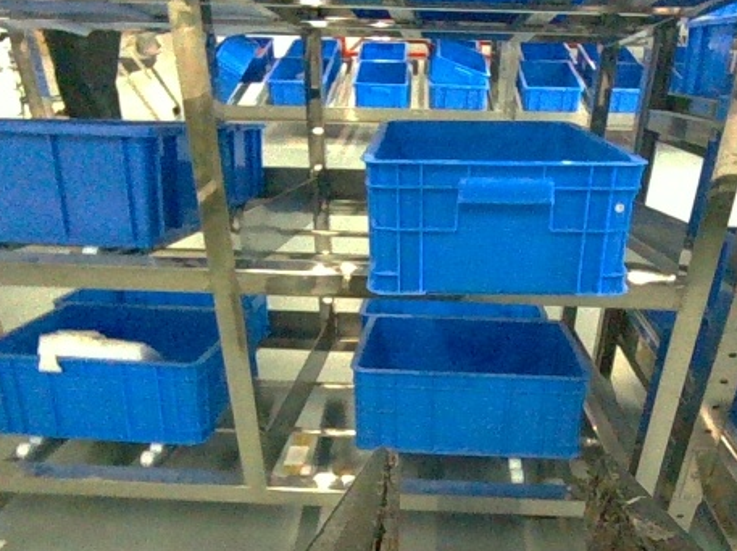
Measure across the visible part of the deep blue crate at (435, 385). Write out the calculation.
Actual span: about 40.4 cm
Opposite edges: (354, 383), (586, 391)
Span in pixels = sqrt((586 - 354)^2 + (391 - 383)^2) = 232 px
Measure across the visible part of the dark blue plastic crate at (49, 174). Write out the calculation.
Actual span: about 17.6 cm
Opposite edges: (47, 244), (51, 121)
Span in pixels = sqrt((51 - 47)^2 + (244 - 121)^2) = 123 px
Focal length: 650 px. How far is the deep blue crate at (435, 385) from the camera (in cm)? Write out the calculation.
Distance from the camera = focal length * actual span / span in pixels = 650 * 40.4 / 232 = 113.2 cm
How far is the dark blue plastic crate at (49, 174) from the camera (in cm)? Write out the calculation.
Distance from the camera = focal length * actual span / span in pixels = 650 * 17.6 / 123 = 93.0 cm
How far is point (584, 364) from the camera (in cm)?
118.1
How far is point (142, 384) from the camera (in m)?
1.150
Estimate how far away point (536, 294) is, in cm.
80.0
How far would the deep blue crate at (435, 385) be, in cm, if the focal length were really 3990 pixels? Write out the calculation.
Distance from the camera = focal length * actual span / span in pixels = 3990 * 40.4 / 232 = 694.8 cm
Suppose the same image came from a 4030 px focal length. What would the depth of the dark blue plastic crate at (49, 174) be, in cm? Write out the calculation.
Distance from the camera = focal length * actual span / span in pixels = 4030 * 17.6 / 123 = 576.7 cm
